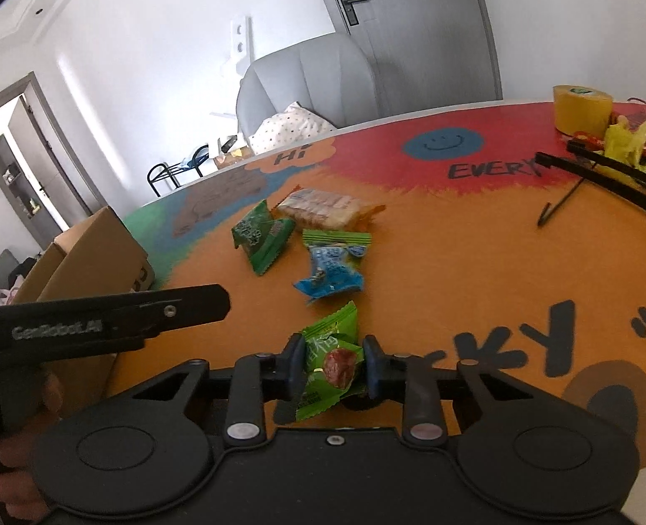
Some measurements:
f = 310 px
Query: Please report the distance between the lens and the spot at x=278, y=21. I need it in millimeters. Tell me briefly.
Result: The depth of the spot at x=278, y=21 is 1416 mm.
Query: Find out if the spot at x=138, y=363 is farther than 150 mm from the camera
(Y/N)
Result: Y
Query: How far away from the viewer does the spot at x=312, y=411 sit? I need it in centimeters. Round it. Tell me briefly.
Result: In camera coordinates, the spot at x=312, y=411 has a depth of 12 cm.
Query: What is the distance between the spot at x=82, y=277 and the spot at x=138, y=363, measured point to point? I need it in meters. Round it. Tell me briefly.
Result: Measured point to point, the spot at x=82, y=277 and the spot at x=138, y=363 are 0.09 m apart.
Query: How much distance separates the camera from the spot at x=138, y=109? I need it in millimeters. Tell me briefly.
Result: Looking through the camera, the spot at x=138, y=109 is about 1910 mm away.
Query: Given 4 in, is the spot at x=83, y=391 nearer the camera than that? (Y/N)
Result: N
